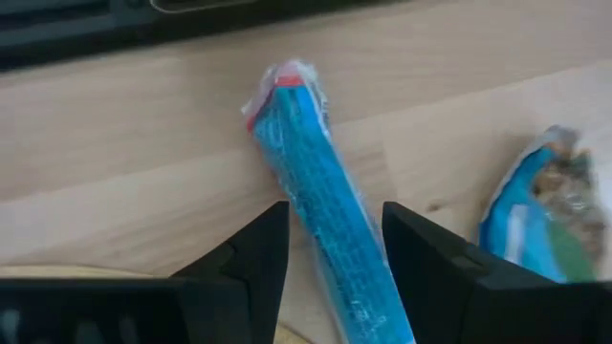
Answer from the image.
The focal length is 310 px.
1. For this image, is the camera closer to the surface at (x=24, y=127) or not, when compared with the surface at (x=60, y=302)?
No
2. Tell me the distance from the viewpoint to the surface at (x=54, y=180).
Approximately 0.113m
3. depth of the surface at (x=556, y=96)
Approximately 0.145m
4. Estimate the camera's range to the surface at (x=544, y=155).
Approximately 0.117m
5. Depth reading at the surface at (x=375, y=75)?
Approximately 0.135m
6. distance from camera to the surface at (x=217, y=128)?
Approximately 0.123m
